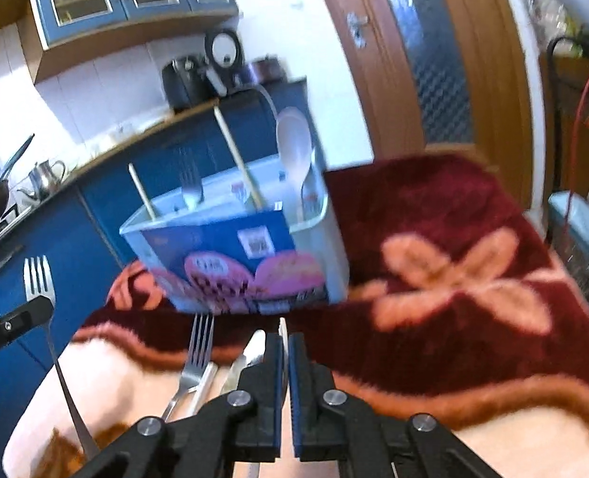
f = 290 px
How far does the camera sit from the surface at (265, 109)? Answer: The surface at (265, 109) sits about 119.5 cm away.
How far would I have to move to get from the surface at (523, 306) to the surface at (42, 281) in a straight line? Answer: approx 35.3 cm
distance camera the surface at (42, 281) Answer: 15.2 cm from the camera.
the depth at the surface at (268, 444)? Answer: That's 6.2 cm.
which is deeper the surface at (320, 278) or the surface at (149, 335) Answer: The surface at (149, 335).
